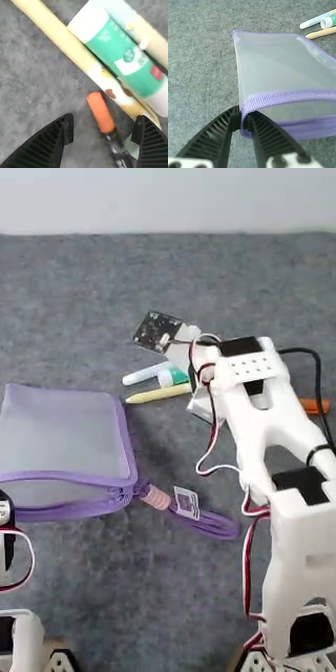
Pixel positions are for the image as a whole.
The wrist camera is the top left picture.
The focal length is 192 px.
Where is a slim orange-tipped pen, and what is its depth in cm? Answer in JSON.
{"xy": [100, 111], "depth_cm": 12.2}
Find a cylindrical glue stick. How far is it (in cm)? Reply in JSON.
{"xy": [124, 58], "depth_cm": 10.6}
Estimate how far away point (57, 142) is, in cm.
10.1
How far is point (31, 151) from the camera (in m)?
0.090
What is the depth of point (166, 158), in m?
0.090
